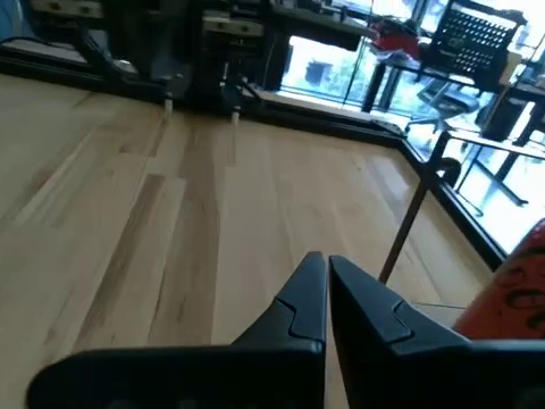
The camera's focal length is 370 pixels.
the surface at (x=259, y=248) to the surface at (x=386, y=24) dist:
2640 millimeters
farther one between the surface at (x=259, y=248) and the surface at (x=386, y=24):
The surface at (x=386, y=24)
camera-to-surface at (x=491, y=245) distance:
432 millimeters
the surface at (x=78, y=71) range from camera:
618 millimeters
